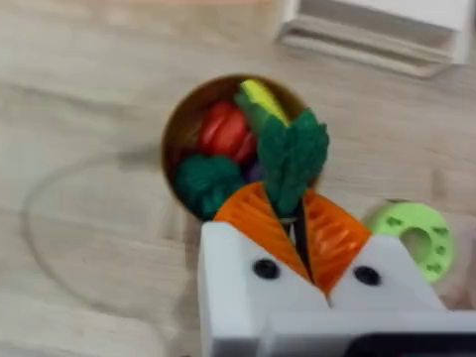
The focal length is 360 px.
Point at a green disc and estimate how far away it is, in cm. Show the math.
Location: (409, 221)
Edges: (387, 205), (451, 263)
Size in the image = √((451 − 387)² + (263 − 205)²) = 86 px
Physical size ≈ 8.8 cm
Distance = focal length × physical size ÷ size in the image = 360 × 8.8 ÷ 86 = 36.8 cm
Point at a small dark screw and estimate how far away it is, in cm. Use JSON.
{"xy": [266, 268], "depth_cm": 11.5}
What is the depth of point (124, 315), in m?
0.384
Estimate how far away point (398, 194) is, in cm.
40.2
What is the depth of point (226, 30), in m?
0.410
